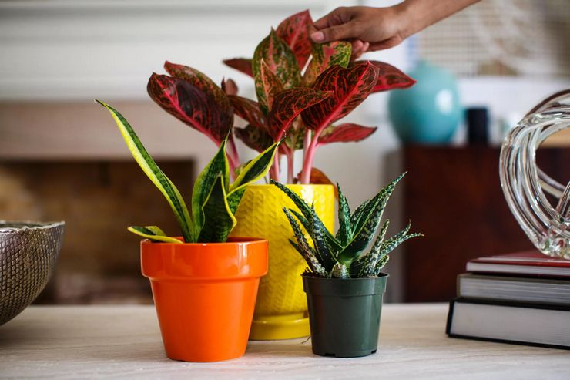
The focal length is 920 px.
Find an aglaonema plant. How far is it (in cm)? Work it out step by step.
Pixel: (313, 74)
Endpoints: (236, 112), (395, 68)
Size in pixels = √((395 − 236)² + (112 − 68)²) = 165 px
True size ≈ 22.1 cm
Depth = focal length × true size / size in pixels = 920 × 22.1 / 165 = 123.2 cm
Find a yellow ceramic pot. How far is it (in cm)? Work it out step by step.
Pixel: (281, 256)
Endpoints: (278, 337), (287, 185)
Size in pixels = √((287 − 278)² + (337 − 185)²) = 152 px
True size ≈ 20.0 cm
Depth = focal length × true size / size in pixels = 920 × 20.0 / 152 = 121.1 cm
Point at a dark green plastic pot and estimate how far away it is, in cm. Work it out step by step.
Pixel: (344, 314)
Endpoints: (343, 357), (345, 279)
Size in pixels = √((345 − 343)² + (357 − 279)²) = 78 px
True size ≈ 9.3 cm
Depth = focal length × true size / size in pixels = 920 × 9.3 / 78 = 109.7 cm
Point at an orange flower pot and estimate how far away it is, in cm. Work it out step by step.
Pixel: (205, 294)
Endpoints: (197, 361), (211, 243)
Size in pixels = √((211 − 197)² + (361 − 243)²) = 119 px
True size ≈ 13.9 cm
Depth = focal length × true size / size in pixels = 920 × 13.9 / 119 = 107.5 cm
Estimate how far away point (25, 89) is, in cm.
283.1
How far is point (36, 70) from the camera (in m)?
2.821
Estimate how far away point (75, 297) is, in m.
3.195
